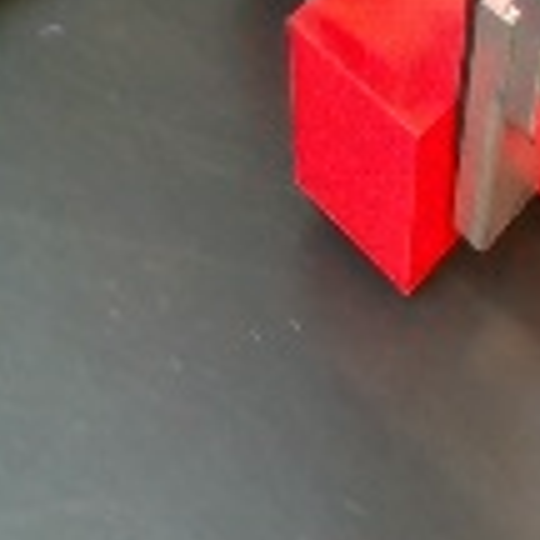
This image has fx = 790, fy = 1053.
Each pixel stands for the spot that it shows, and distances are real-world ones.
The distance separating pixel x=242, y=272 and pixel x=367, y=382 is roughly 3 centimetres.
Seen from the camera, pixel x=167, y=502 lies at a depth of 13 centimetres.
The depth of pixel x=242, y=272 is 15 centimetres.
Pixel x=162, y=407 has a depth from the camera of 14 centimetres.
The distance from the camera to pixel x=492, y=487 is 12 centimetres.
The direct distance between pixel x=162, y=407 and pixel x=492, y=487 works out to 6 centimetres.
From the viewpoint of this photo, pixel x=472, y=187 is 14 centimetres away.
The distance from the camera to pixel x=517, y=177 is 14 centimetres.
